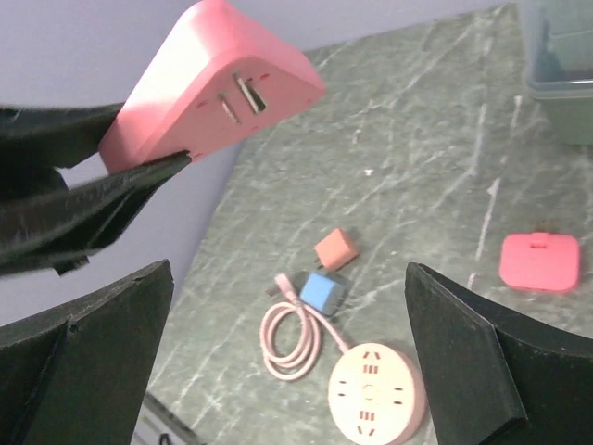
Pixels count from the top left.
Q: The spot at pixel (321,183) from the spot at pixel (515,294), distance? Use cm. A rough figure will do.
A: Roughly 33 cm
Q: What's the straight distance from the spot at pixel (373,427) over to the spot at pixel (283,346)? Use cm. A rough figure will do.
A: Roughly 18 cm
Q: how far the spot at pixel (192,276) from the spot at pixel (296,139)
Use cm. A rough figure will do.
A: Roughly 31 cm
Q: The spot at pixel (321,183) — depth? Use cm. A rough figure will do.
A: Roughly 63 cm
Q: Please report the distance between the lens and the spot at pixel (515,294). Use cm. A rough figure will do.
A: Roughly 39 cm
Q: How far is the spot at pixel (373,427) from me, looking through this camera? Use cm. A rough figure will do.
A: Roughly 40 cm
Q: the depth at the spot at pixel (283,346)? Use cm. A rough figure will do.
A: Roughly 55 cm
